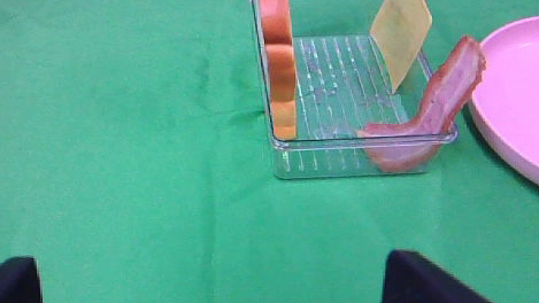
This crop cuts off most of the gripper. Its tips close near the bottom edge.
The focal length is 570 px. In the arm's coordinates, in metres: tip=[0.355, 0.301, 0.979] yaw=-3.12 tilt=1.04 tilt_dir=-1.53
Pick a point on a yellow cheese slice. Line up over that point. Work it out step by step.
Yellow cheese slice: at (401, 23)
Spot straight below the gripper: below the image
Error right in the image ≈ 0.160 m
Error up in the image ≈ 0.333 m
Image right, in the arm's axes = (cos(yaw), sin(yaw)) = (cos(-3.12), sin(-3.12)) = (-1.000, -0.022)
Image up, in the arm's axes = (-sin(yaw), cos(yaw)) = (0.022, -1.000)
Move = error right × image right + error up × image up = 0.160 × (-1.000, -0.022) + 0.333 × (0.022, -1.000) = (-0.153, -0.337) m
New position = tip + move = (0.355, 0.301) + (-0.153, -0.337) = (0.202, -0.036) m
Distance to move = √((-0.153)² + (-0.337)²) = 0.370 m
Lined up before moving (within 0.02 m)? 0.370 ≥ 0.02, so no
